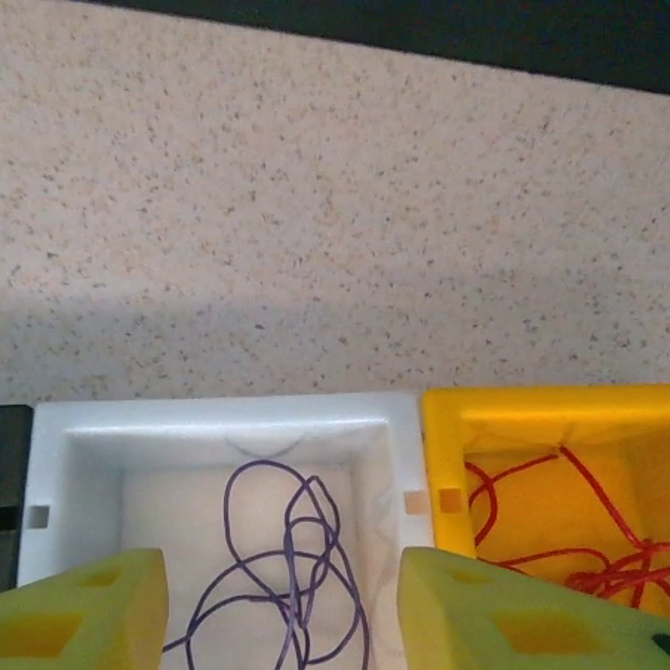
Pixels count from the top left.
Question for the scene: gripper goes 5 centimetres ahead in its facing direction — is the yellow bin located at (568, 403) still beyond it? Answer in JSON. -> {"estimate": true}
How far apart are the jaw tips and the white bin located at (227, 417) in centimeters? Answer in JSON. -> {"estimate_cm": 9.0}
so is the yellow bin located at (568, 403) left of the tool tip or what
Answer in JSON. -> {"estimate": false}
